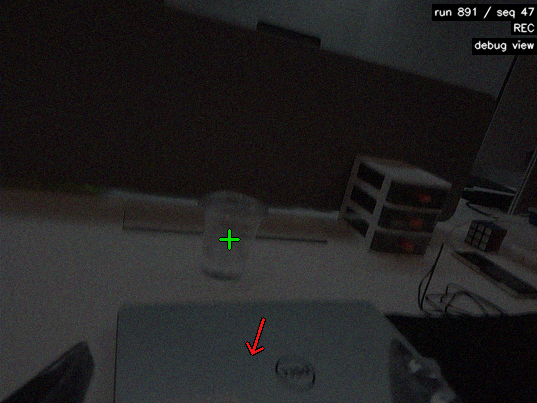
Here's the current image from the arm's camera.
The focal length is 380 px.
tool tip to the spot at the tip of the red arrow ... 31 cm
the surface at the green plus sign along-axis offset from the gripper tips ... 34 cm
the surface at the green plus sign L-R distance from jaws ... left: 5 cm
